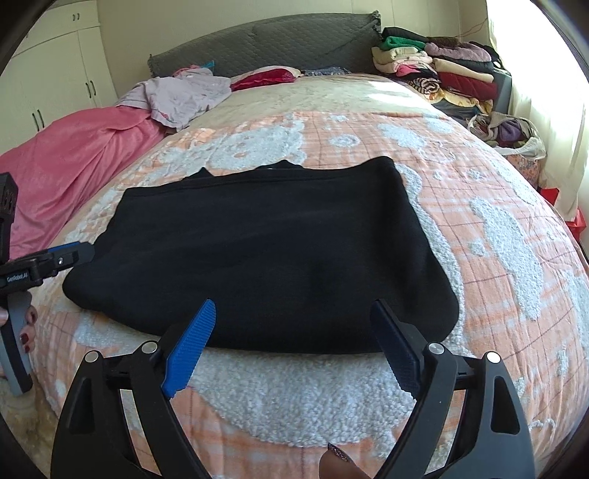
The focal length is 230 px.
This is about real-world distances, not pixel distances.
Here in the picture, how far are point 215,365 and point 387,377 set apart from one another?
12.6 cm

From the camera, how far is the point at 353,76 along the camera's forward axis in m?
1.172

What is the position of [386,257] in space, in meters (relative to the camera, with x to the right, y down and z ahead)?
(0.078, 0.013, 0.178)

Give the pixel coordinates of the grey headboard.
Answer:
(265, 44)

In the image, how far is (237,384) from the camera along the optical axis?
13.6 cm

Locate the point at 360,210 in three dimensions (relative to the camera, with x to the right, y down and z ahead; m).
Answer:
(0.069, -0.032, 0.224)

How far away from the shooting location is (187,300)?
0.560ft

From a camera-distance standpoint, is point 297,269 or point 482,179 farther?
point 482,179

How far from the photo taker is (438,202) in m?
0.241

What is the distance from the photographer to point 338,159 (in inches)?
13.47

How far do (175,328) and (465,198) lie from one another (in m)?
0.345

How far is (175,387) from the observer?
0.059 m

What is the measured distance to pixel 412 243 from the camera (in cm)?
17.5

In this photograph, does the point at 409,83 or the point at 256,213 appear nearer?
the point at 256,213

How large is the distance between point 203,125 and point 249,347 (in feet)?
2.565

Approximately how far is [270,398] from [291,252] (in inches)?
4.88

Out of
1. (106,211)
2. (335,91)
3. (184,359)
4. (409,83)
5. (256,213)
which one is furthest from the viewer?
(409,83)

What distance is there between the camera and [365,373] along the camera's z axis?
133 millimetres
